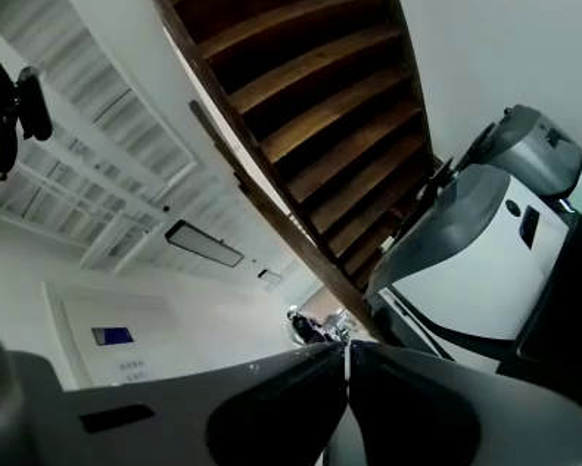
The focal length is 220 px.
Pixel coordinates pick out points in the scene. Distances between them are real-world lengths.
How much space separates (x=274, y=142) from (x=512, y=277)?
113.5 cm

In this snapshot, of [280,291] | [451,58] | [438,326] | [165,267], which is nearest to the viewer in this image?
[438,326]

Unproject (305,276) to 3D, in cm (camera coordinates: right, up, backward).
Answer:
(30.7, -96.1, -488.3)

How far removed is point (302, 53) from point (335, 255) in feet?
4.235

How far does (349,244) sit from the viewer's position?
1586 millimetres

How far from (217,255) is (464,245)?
2362 mm

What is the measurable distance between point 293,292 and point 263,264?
105.3 cm

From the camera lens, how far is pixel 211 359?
1941 mm

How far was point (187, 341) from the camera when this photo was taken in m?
1.887

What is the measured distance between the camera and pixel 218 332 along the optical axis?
7.980ft

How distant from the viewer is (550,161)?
493 millimetres

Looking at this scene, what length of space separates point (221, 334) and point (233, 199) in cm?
150.2

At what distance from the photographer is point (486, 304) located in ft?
1.165

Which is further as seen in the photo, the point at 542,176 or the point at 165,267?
the point at 165,267

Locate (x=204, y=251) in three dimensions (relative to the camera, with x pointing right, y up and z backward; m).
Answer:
(-0.849, -0.176, -2.188)

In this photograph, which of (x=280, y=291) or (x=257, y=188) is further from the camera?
(x=280, y=291)

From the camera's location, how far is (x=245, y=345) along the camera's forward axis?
262.6 cm

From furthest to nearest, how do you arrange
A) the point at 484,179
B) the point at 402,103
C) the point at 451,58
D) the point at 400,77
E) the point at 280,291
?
the point at 280,291, the point at 402,103, the point at 400,77, the point at 451,58, the point at 484,179

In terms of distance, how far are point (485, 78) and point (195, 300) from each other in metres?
3.284

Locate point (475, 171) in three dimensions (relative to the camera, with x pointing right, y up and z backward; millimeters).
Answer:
(487, 172, -455)

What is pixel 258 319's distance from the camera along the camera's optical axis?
3.642m

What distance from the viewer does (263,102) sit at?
3.161ft

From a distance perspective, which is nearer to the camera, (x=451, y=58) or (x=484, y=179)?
(x=484, y=179)
